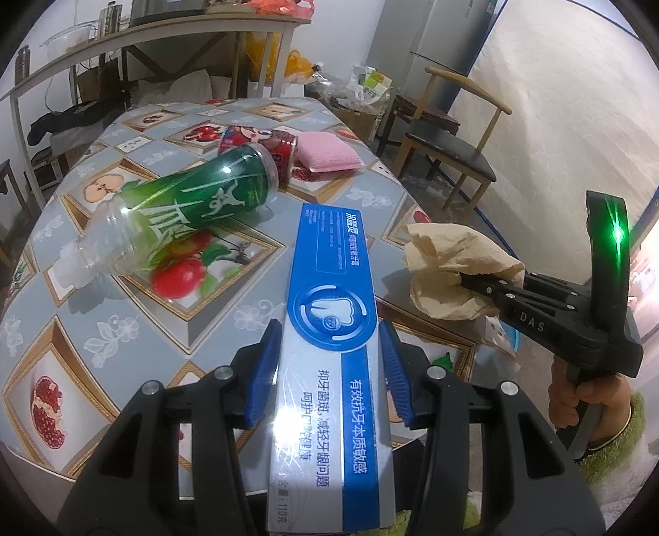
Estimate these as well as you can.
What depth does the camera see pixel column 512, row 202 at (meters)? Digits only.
1.18
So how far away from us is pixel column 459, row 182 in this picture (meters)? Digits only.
1.17
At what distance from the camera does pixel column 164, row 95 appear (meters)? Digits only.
0.81
